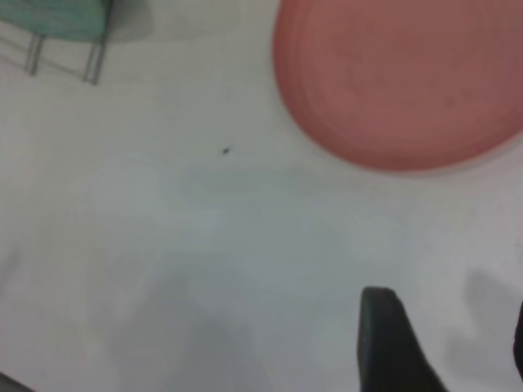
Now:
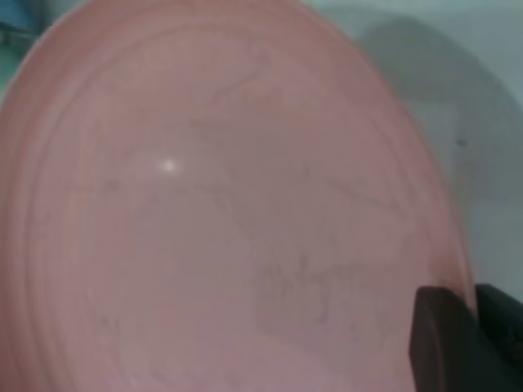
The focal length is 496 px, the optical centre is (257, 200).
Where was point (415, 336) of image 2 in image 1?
on the gripper
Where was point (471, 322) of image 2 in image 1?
on the gripper
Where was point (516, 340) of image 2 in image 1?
on the gripper
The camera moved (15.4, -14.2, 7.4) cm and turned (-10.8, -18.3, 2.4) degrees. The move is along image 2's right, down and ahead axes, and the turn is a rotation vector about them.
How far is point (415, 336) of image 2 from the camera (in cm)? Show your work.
In image 1: it moves with the camera, so can't triangulate
Depth by eye ≈ 12.2 cm
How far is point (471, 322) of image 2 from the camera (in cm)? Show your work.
In image 1: it moves with the camera, so can't triangulate
Depth by eye ≈ 10.5 cm
